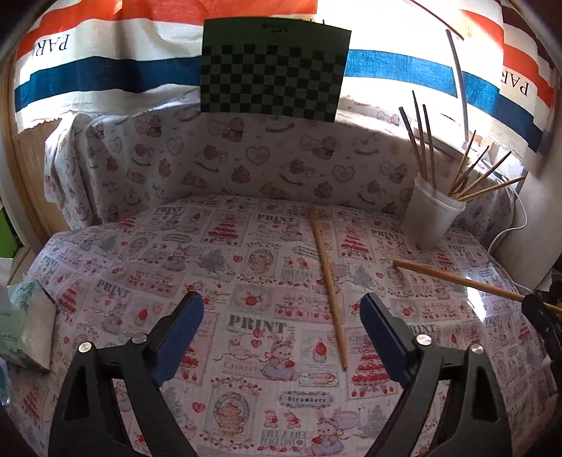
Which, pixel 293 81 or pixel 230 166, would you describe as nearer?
pixel 293 81

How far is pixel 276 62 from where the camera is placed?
0.190 meters

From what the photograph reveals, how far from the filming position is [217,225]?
28.9cm

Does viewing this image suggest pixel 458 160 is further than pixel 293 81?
Yes

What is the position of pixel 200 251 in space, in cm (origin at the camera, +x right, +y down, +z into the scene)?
(-9.5, 2.0, 24.6)

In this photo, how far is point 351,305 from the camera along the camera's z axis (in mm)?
209

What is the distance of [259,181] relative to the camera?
32.8cm

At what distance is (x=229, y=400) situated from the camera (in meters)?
0.131

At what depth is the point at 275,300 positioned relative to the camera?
21.0 centimetres

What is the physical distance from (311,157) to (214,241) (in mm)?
180

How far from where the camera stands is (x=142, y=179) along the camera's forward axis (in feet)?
1.056

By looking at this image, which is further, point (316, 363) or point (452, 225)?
point (452, 225)

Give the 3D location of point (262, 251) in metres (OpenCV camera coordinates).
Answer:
(-0.021, 0.020, 0.257)

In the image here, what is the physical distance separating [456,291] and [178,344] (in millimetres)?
342

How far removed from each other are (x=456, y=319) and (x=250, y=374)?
258 millimetres

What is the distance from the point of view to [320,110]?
0.764 feet

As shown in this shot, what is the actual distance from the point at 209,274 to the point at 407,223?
0.309 m

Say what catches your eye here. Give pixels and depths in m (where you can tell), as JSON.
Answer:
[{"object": "wooden chopstick", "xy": [327, 281], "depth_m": 0.231}, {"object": "tissue pack", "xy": [25, 327]}, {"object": "cup", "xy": [434, 218], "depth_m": 0.259}, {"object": "held chopstick", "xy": [457, 280]}, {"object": "printed tablecloth", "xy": [246, 267], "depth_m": 0.238}]
